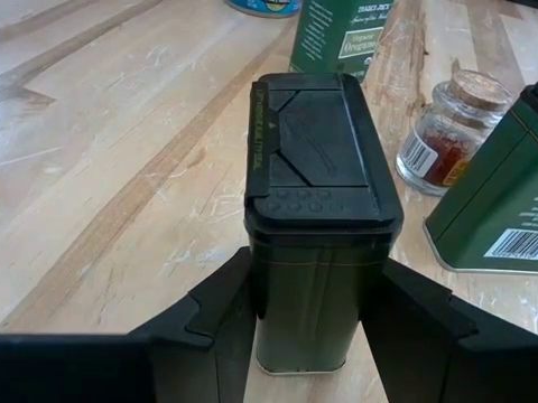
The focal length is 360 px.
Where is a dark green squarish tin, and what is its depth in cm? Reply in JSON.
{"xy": [319, 202], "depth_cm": 7.0}
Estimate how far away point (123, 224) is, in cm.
15.6
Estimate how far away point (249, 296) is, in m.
0.088
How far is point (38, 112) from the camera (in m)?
0.196
